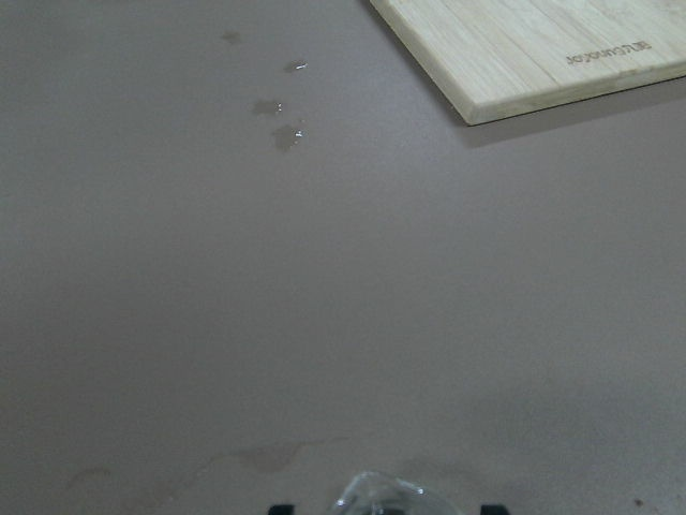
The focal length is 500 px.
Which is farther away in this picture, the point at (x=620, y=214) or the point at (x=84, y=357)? the point at (x=620, y=214)
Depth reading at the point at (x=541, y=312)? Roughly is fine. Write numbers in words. two hundred forty millimetres
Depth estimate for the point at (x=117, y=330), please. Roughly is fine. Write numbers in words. two hundred thirty-four millimetres
